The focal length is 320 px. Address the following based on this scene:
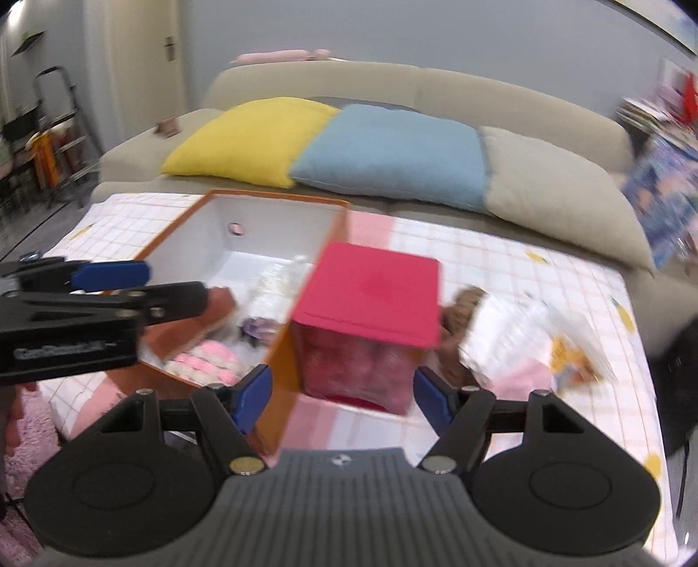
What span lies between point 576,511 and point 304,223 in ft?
1.450

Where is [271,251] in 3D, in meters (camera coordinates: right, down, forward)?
(-0.111, -0.065, 0.494)

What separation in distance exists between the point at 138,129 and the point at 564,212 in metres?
2.910

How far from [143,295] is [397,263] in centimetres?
23.9

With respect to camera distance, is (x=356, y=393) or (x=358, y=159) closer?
(x=356, y=393)

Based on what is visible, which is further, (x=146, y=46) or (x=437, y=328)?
(x=146, y=46)

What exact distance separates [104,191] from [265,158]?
0.636 meters

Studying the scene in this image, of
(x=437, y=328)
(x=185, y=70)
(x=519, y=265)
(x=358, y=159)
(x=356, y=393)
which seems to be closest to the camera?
(x=437, y=328)

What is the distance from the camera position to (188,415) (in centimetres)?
7.9

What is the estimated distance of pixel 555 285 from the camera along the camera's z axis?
1.547ft

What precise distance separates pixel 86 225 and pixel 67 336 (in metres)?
0.802

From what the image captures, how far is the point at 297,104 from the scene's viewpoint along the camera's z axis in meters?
0.841

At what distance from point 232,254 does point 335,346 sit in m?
0.312

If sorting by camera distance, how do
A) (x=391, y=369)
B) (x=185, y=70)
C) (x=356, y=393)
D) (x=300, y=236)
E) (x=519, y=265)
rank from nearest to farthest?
(x=391, y=369) < (x=356, y=393) < (x=300, y=236) < (x=519, y=265) < (x=185, y=70)

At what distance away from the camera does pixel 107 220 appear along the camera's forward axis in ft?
2.059

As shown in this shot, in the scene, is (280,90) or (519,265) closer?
(519,265)

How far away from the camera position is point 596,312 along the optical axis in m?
0.425

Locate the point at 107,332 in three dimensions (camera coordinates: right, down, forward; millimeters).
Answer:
(-79, 13, 88)

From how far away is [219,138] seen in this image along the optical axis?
0.728 meters

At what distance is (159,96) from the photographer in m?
2.152

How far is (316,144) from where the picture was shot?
67.3 centimetres

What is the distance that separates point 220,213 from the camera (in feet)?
1.534

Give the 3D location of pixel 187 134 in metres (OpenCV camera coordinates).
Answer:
(-0.558, -0.566, 0.974)
